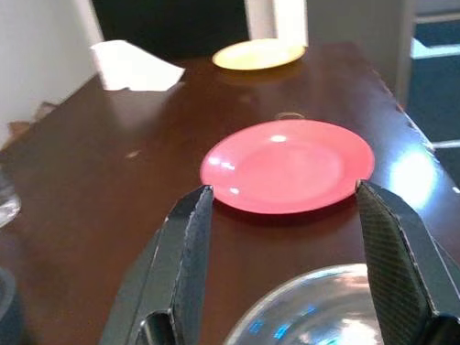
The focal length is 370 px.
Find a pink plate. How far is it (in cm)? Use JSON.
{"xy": [295, 166], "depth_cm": 47.1}
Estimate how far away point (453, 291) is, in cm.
6.8
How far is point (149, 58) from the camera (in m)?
0.838
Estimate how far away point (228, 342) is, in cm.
23.8
